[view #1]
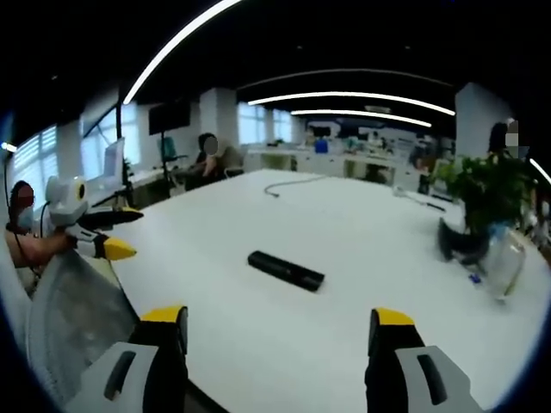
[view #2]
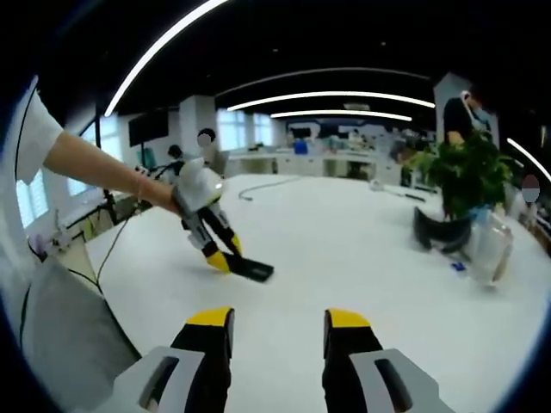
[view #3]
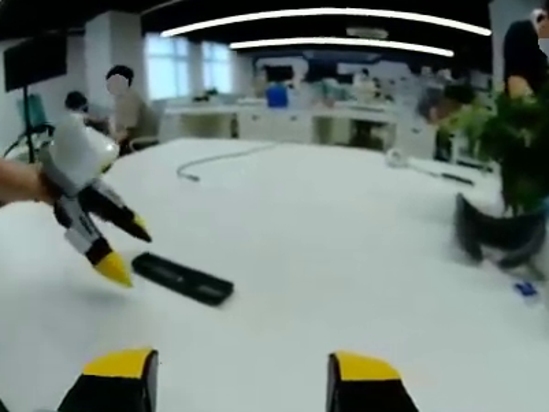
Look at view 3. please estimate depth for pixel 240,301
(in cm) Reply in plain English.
The estimated depth of pixel 240,301 from the camera is 31.4 centimetres.
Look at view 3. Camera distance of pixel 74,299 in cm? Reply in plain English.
The camera depth at pixel 74,299 is 28.7 centimetres.
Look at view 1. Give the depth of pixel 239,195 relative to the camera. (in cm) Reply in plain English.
By my estimate, pixel 239,195 is 77.3 centimetres from the camera.
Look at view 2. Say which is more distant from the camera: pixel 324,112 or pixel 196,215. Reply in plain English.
Of the pair pixel 324,112 and pixel 196,215, the one farther out is pixel 324,112.
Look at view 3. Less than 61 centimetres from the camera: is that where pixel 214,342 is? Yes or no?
yes
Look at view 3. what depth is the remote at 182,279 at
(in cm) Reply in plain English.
The remote at 182,279 has a depth from the camera of 32.6 centimetres.
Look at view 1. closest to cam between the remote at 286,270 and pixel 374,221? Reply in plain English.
Between the remote at 286,270 and pixel 374,221, the one that comes first in depth is the remote at 286,270.
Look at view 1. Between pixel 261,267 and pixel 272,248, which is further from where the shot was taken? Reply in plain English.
Of the pair pixel 272,248 and pixel 261,267, the one farther out is pixel 272,248.
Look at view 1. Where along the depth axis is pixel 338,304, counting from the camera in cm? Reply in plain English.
Looking through the camera, pixel 338,304 is about 25.2 centimetres away.
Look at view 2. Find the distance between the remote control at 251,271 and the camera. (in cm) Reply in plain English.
Seen from the camera, the remote control at 251,271 lies at a depth of 32.4 centimetres.
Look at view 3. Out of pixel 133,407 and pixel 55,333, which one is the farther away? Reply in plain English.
Comparing pixel 55,333 and pixel 133,407, the more distant object is pixel 55,333.
